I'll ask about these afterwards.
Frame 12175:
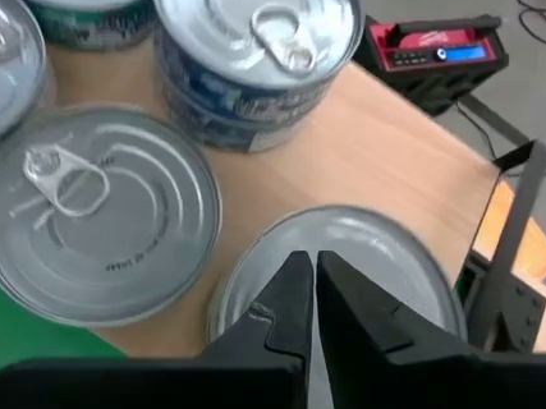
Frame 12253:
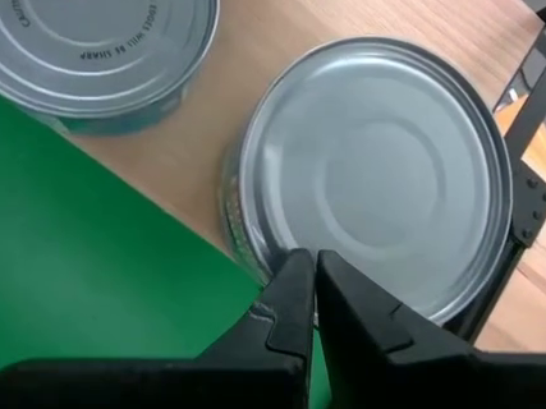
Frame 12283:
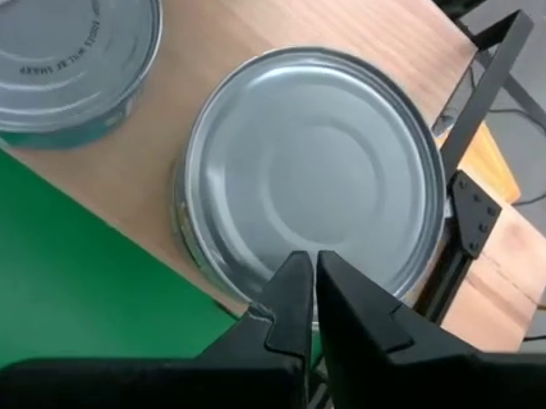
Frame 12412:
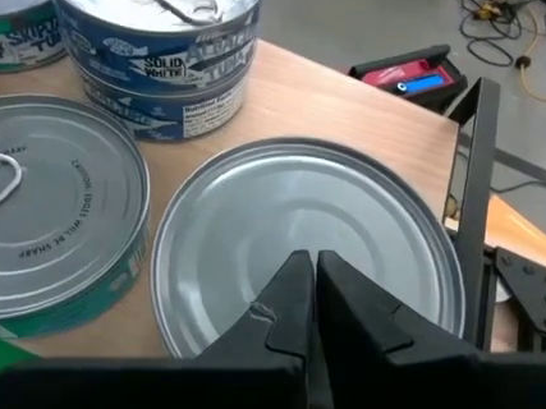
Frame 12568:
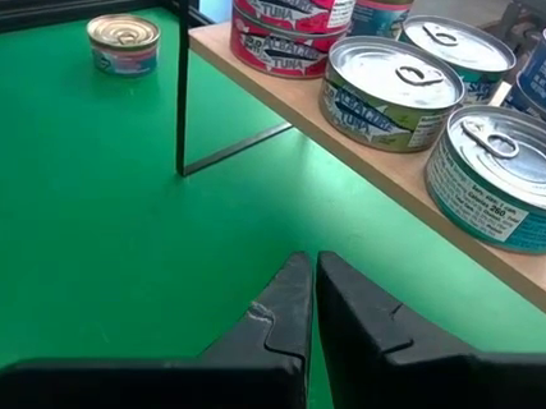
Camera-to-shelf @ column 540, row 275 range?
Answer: roughly 7.7 inches
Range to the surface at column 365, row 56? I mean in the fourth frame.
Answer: roughly 68.5 inches
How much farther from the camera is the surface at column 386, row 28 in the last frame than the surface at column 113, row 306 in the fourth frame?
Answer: 7.0 inches
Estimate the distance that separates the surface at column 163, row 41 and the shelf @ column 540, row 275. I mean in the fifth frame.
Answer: roughly 22.1 inches
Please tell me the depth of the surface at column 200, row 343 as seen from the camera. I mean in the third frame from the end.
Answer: roughly 12.3 inches
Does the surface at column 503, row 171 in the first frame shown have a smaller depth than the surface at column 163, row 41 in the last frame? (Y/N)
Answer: Y
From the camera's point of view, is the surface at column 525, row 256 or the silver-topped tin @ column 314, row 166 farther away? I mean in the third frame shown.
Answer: the surface at column 525, row 256
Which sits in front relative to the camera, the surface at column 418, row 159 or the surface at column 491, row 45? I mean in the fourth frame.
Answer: the surface at column 418, row 159
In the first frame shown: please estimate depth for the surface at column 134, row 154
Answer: roughly 6.5 inches
